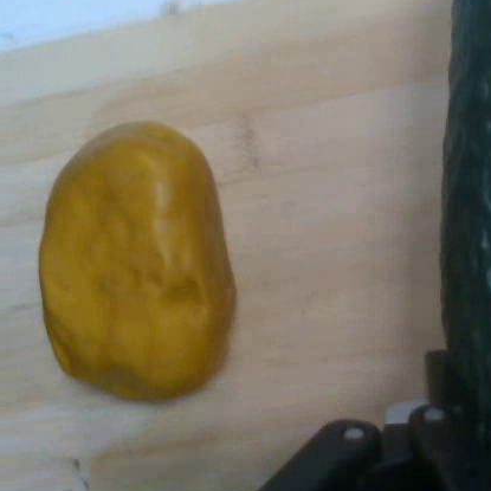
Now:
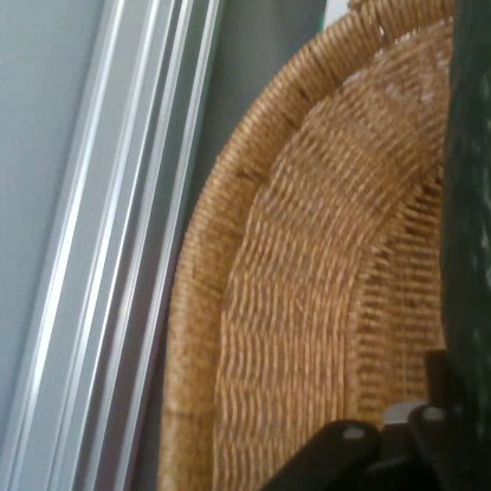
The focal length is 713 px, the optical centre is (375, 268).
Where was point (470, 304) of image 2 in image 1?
moved
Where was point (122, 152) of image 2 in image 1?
out of view
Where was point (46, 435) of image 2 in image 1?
out of view
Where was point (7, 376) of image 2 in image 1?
out of view
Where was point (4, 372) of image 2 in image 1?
out of view
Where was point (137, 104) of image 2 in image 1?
out of view
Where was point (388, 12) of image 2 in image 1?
out of view
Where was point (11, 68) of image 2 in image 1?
out of view
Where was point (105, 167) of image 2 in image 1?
out of view
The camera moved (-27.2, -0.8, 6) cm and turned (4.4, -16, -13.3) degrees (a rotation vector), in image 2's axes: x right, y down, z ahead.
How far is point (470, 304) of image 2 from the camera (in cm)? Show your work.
Match in image 1: it moved, so can't triangulate
Depth by eye ≈ 15.1 cm
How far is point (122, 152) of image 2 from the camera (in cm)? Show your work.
Match in image 1: out of view, so can't triangulate
Depth by eye ≈ 38.0 cm
